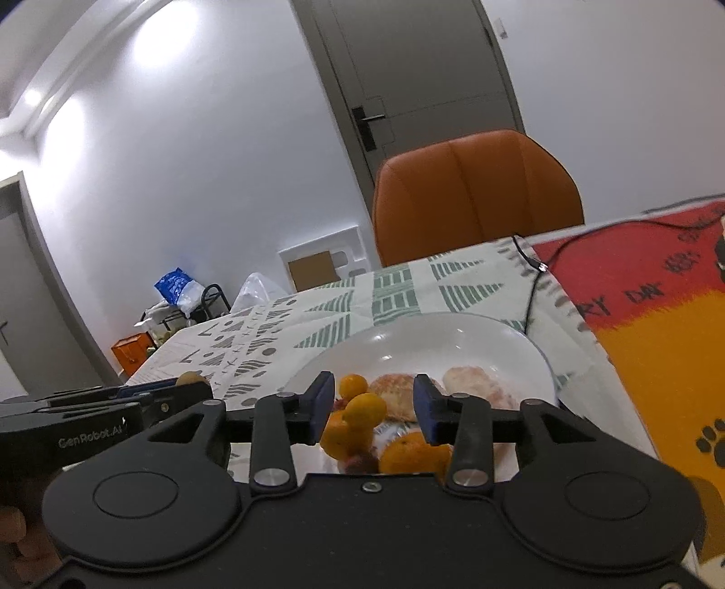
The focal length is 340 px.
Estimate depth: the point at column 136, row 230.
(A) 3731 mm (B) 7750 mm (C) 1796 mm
(C) 1796 mm
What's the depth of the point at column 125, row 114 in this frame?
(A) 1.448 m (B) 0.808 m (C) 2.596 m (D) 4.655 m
(A) 1.448 m
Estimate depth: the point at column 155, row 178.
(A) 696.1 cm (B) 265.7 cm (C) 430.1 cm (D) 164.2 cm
(D) 164.2 cm
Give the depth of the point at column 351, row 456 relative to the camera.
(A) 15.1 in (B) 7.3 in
(B) 7.3 in
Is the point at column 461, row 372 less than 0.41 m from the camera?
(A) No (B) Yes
(B) Yes
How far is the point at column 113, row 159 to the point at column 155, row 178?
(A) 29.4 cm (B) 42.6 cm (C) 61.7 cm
(B) 42.6 cm
